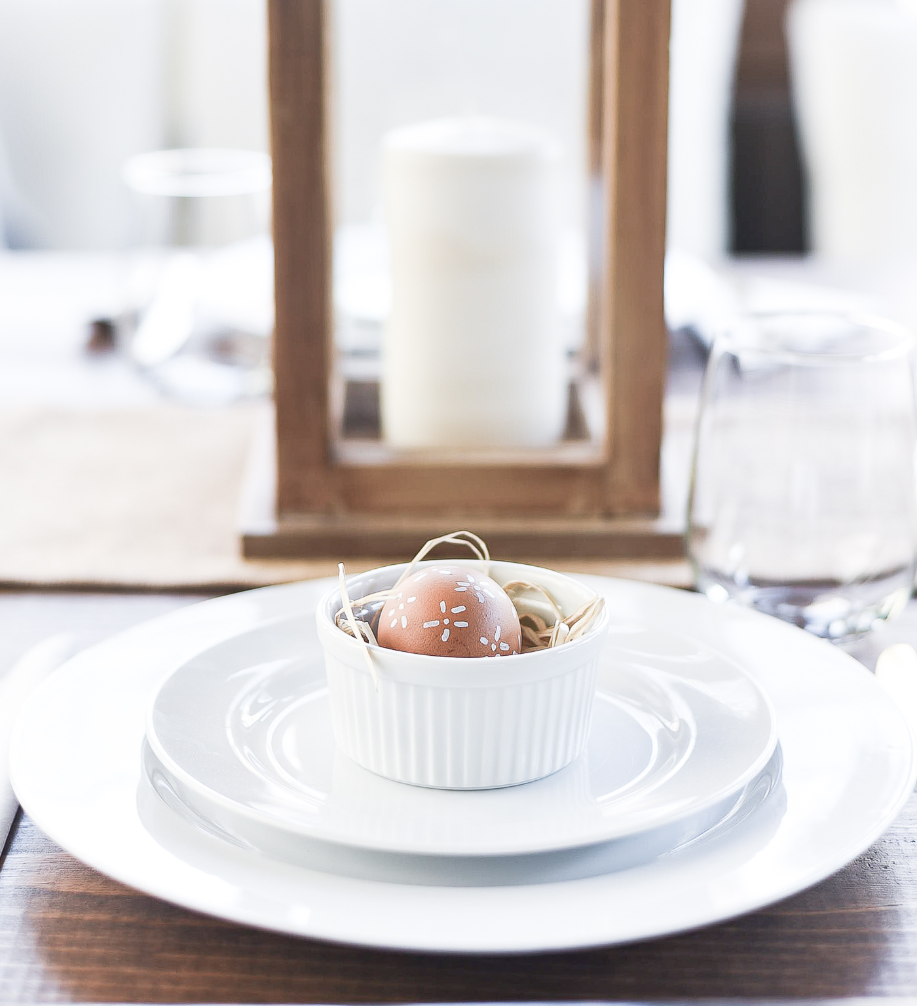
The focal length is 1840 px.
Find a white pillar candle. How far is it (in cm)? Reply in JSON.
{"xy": [472, 286], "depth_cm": 81.5}
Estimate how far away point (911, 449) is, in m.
0.710
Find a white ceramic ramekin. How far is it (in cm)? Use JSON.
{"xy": [463, 698], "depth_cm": 55.7}
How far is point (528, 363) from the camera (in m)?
0.832
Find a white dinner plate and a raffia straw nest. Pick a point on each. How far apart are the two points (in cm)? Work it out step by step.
White dinner plate: pixel (322, 794), depth ≈ 56.0 cm
Raffia straw nest: pixel (519, 592), depth ≈ 62.2 cm
Gap across the image ≈ 8.5 cm
Depth gap = 62.2 − 56.0 = 6.2 cm
Total distance = √(gap across the image² + depth gap²) = √(8.5² + 6.2²) = 10.5 cm
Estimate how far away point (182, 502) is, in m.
0.903
